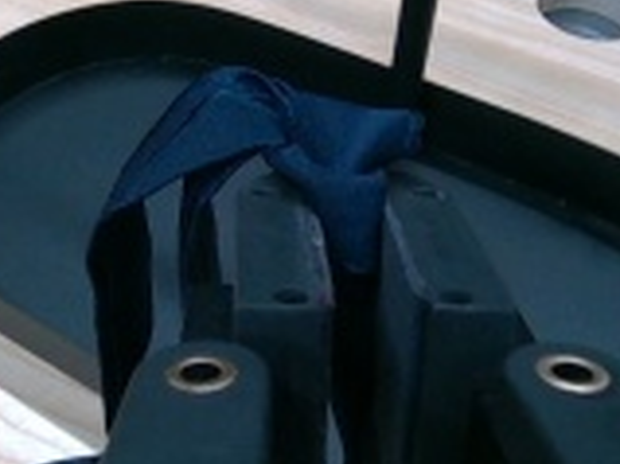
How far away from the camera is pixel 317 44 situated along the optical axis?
1.052 ft

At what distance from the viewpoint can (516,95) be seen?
1.177 ft

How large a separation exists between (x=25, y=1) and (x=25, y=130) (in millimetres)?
94

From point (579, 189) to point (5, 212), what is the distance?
0.205m

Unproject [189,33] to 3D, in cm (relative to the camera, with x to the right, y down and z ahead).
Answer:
(-5.0, -8.3, 34.7)

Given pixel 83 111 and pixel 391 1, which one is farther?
pixel 391 1

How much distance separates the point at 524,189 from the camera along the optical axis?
31.5 cm

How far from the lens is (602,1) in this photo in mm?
418

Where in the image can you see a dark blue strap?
(302, 142)

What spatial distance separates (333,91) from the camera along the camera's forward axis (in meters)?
0.332

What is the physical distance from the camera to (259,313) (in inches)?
3.15

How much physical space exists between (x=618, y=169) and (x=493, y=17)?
0.432ft

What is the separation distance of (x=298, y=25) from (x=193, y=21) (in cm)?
6.1

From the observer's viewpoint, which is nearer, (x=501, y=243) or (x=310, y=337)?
(x=310, y=337)

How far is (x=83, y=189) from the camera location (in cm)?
31.0

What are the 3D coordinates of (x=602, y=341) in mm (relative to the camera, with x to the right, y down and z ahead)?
(93, 35, 276)

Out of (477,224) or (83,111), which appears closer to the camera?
(477,224)

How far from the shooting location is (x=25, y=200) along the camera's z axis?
0.305m
